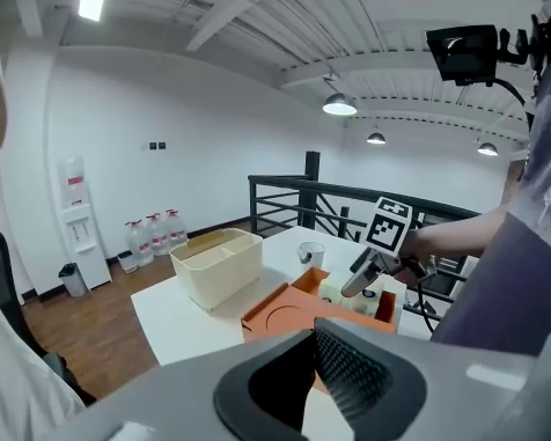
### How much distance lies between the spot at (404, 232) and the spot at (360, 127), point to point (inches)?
The distance is about 214.1 in.

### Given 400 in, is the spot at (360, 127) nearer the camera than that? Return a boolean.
True

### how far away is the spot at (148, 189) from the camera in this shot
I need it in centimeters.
Roughly 214.5 cm from the viewpoint.

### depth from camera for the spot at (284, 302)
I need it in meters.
Its depth is about 0.327 m.

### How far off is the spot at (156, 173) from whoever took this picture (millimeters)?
That's 2189 mm.

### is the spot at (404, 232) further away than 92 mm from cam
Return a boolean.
True

